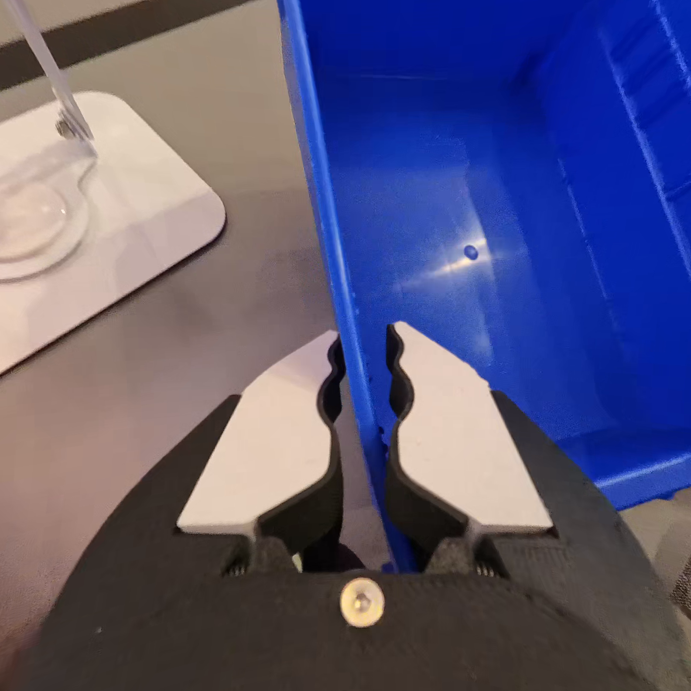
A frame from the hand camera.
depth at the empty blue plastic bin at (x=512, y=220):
22.2 cm
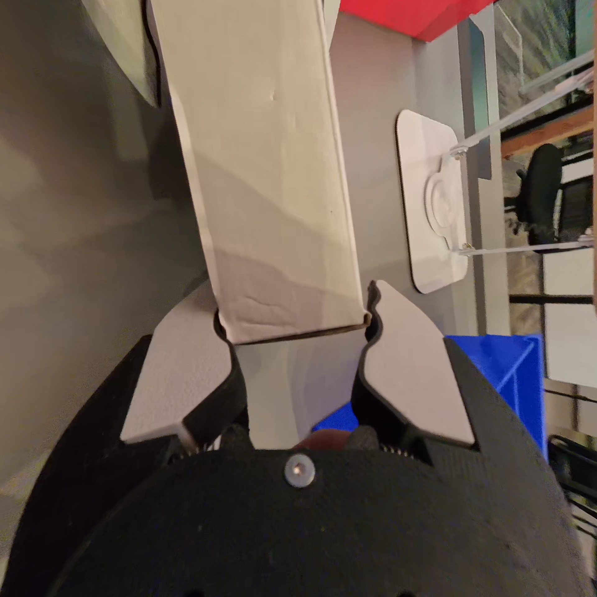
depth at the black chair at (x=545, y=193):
143.3 cm
